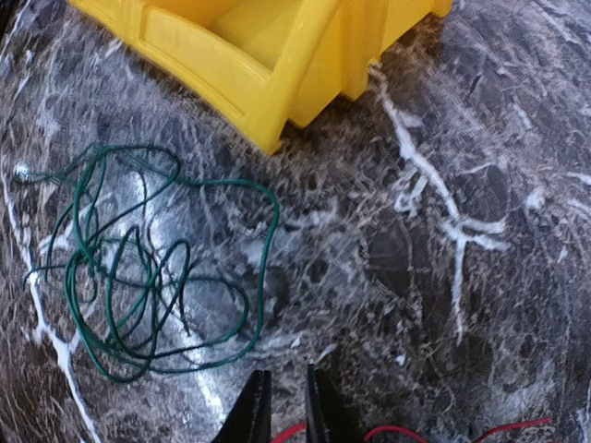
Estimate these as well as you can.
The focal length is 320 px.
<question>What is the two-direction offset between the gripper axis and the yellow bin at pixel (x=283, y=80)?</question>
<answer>To line the gripper up with the yellow bin at pixel (x=283, y=80) in its own frame, it should move 0.001 m to the left and 0.087 m up.</answer>
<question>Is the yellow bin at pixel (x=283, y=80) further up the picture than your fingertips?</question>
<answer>Yes.</answer>
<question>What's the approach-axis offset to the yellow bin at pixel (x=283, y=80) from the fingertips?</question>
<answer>Only counting the approach direction, the yellow bin at pixel (x=283, y=80) is forward of the fingertip plane by 0.044 m.</answer>
